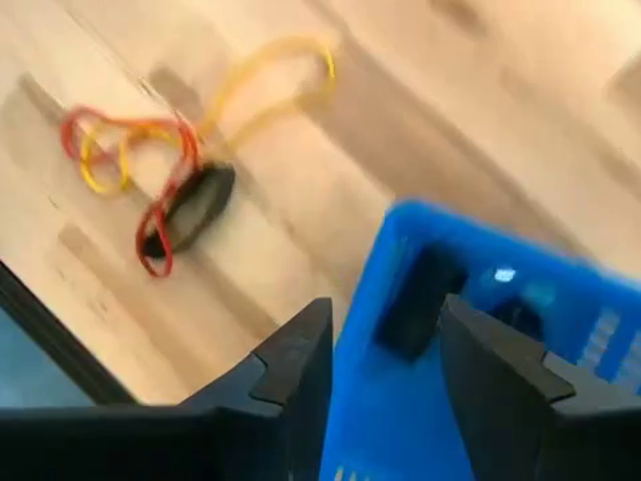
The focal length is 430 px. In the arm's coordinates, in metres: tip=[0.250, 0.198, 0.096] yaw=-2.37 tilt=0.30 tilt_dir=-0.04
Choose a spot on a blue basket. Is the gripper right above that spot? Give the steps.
Blue basket: pixel (630, 333)
Where the gripper would land: (414, 253)
Offset right in the picture ≈ 0.086 m
Offset up in the picture ≈ -0.025 m
Picture right, in the arm's axes = (cos(yaw), sin(yaw)) = (cos(-2.37), sin(-2.37)) = (-0.717, -0.697)
Picture up, in the arm's axes = (-sin(yaw), cos(yaw)) = (0.697, -0.717)
Move = offset right · picture right + offset up · picture up = 0.086 · (-0.717, -0.697) + (-0.025) · (0.697, -0.717) = (-0.079, -0.042) m
Goal = tip + move = (0.250, 0.198) + (-0.079, -0.042) = (0.171, 0.156) m
Length of the move = √((-0.079)² + (-0.042)²) = 0.089 m
Lined up (within 0.02 m)? 0.089 ≥ 0.02, so no
